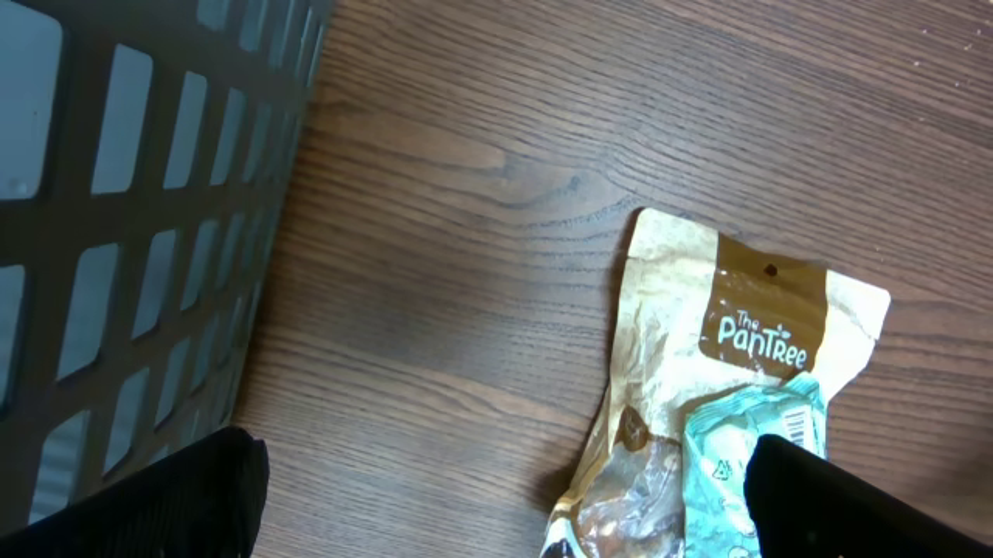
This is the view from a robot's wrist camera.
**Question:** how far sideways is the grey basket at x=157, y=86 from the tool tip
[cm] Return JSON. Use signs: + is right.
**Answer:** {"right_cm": -7.3}

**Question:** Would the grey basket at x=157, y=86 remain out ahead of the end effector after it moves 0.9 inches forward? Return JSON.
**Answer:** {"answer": true}

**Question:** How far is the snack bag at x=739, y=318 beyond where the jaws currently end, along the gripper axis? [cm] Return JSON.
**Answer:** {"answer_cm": 14.5}

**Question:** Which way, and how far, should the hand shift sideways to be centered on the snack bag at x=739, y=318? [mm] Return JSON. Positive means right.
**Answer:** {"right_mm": 120}

